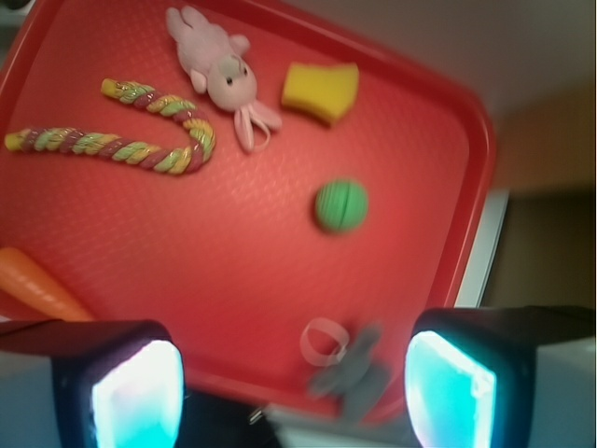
To grasp the green ball, the gripper must open about 4 centimetres.
distance from the red tray located at (216, 252) to the green ball located at (342, 201) is roughly 11 centimetres
The green ball is at a depth of 23 centimetres.
